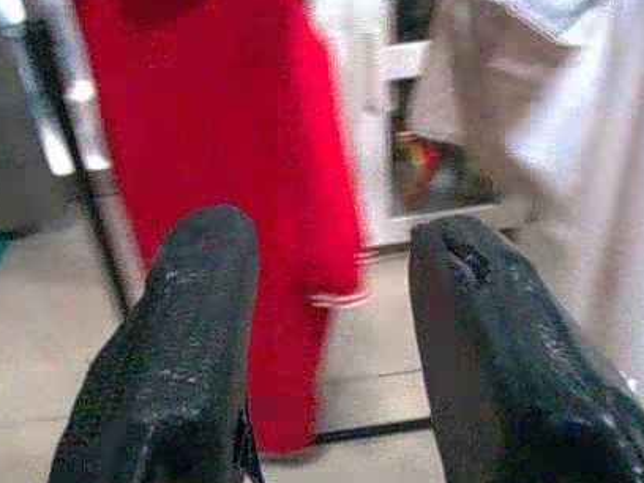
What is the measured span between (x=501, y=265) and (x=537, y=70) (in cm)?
51.0

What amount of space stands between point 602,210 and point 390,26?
0.70 metres

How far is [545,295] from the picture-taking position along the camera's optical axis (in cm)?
7.5

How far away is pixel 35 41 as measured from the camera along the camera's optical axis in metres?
0.53

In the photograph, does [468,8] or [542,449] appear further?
[468,8]

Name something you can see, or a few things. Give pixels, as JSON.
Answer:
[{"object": "red shirt", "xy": [223, 116]}]

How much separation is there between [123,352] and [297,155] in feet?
1.42

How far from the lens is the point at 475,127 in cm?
67.1

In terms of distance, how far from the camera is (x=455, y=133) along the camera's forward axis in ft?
2.37

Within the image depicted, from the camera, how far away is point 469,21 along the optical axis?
629 mm

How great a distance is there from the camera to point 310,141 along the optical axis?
0.47 m

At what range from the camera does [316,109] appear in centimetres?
45.9

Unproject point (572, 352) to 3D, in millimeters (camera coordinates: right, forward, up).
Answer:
(25, 67, -11)

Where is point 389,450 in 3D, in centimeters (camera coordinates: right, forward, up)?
(9.7, 97.2, -30.6)

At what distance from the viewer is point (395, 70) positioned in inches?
43.56

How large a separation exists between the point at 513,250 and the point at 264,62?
0.44 meters

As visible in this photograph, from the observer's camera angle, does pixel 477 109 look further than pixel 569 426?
Yes

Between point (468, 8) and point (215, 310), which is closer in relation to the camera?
point (215, 310)
